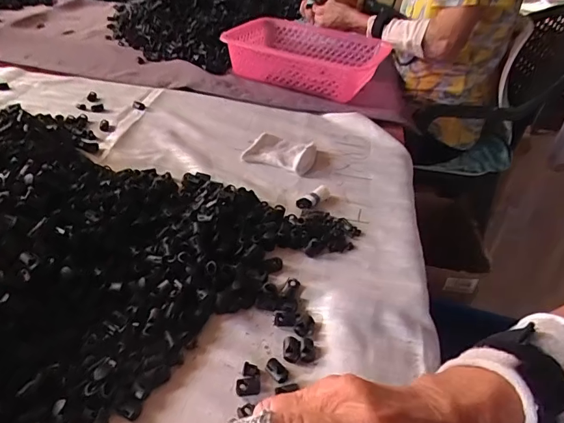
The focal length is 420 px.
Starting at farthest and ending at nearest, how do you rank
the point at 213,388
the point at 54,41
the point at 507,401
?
the point at 54,41 > the point at 213,388 > the point at 507,401

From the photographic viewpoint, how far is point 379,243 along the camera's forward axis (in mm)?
481

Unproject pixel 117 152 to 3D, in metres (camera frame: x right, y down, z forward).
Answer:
(-0.230, -0.082, 0.585)

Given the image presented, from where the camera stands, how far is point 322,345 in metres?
0.381

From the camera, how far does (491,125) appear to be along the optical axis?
0.779 meters

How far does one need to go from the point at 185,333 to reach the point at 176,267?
6.8 cm

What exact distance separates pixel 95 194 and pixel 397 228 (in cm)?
34.5

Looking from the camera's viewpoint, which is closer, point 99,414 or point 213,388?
point 99,414

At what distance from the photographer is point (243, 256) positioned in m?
0.436

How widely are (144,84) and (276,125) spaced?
0.896ft

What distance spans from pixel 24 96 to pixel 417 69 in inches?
26.26

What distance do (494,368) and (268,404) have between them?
139 mm

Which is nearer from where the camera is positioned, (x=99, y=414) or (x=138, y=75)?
(x=99, y=414)

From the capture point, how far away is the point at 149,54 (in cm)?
85.7

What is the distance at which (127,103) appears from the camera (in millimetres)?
699

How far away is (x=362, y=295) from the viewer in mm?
416

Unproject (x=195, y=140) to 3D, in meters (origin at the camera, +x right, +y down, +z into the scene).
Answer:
(-0.129, -0.105, 0.630)

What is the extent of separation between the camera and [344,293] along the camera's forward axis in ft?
1.360

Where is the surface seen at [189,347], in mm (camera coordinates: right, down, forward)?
(-81, 119, 369)

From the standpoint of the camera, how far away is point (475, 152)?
83.2cm

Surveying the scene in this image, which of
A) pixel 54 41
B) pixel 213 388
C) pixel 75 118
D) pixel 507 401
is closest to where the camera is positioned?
pixel 507 401

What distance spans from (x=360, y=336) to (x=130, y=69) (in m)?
0.659

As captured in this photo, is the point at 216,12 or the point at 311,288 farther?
the point at 216,12
